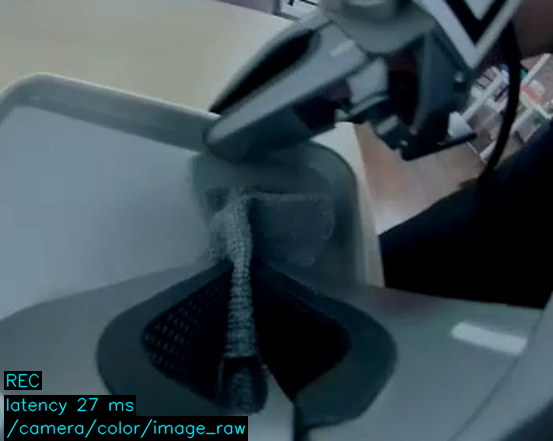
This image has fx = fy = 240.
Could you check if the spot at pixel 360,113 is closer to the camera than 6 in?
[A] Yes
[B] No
A
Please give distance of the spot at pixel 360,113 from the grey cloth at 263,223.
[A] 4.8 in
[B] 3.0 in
B
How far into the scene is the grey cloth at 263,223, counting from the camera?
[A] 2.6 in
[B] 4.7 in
B
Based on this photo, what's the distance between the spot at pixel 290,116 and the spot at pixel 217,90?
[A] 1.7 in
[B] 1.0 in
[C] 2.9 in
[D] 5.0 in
D
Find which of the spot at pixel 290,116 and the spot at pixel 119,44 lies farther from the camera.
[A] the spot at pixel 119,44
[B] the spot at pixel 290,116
A
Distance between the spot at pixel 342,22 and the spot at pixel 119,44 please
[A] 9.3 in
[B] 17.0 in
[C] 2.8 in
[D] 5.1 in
A
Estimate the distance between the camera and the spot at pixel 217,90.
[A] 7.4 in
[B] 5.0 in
A
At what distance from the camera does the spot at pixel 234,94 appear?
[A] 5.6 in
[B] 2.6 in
A
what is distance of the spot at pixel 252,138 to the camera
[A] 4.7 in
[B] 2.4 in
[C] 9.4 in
A
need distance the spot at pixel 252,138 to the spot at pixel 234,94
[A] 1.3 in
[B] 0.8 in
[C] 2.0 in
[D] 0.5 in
C
